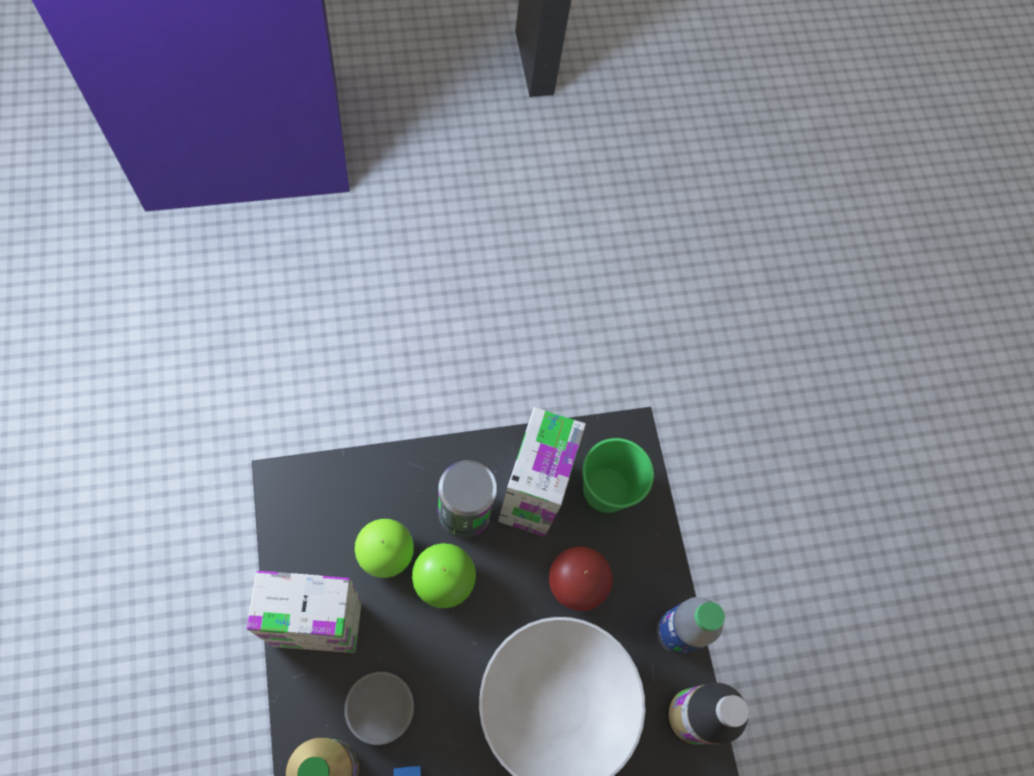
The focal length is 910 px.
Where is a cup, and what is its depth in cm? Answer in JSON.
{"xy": [616, 475], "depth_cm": 118.1}
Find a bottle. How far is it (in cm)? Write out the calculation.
Pixel: (690, 625)
Edge pixels: (680, 604), (702, 647)
Span in the image = sqrt((702 - 680)^2 + (647 - 604)^2) = 48 px
Physical span: about 5.1 cm
Depth = focal length * physical span / span in the image = 910 * 5.1 / 48 = 96.7 cm
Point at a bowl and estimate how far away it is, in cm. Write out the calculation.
Pixel: (562, 701)
Edge pixels: (480, 696), (644, 696)
Span in the image = 644 - 480 = 164 px
Physical span: about 18.8 cm
Depth = focal length * physical span / span in the image = 910 * 18.8 / 164 = 104.3 cm
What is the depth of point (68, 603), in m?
1.75
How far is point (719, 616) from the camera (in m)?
0.98
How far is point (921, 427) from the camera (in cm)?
204.2
